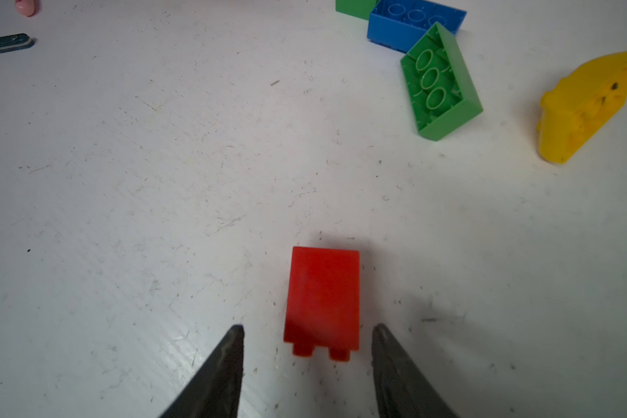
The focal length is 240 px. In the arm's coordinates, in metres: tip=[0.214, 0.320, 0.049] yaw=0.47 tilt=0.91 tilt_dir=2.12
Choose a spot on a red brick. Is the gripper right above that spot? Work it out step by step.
Red brick: pixel (321, 295)
Where the gripper would land: (311, 336)
Error right in the picture: about 0.004 m
Error up in the picture: about 0.015 m
Picture right, in the arm's axes = (cos(yaw), sin(yaw)) = (cos(0.47), sin(0.47)) = (0.892, 0.453)
Picture up, in the arm's axes = (-sin(yaw), cos(yaw)) = (-0.453, 0.892)
Move = error right * picture right + error up * picture up = 0.004 * (0.892, 0.453) + 0.015 * (-0.453, 0.892) = (-0.003, 0.015) m
Target = tip + move = (0.214, 0.320) + (-0.003, 0.015) = (0.211, 0.335) m
Distance to move = sqrt((-0.003)^2 + 0.015^2) = 0.015 m
Lined up (within 0.02 m)? 0.015 < 0.02, so yes
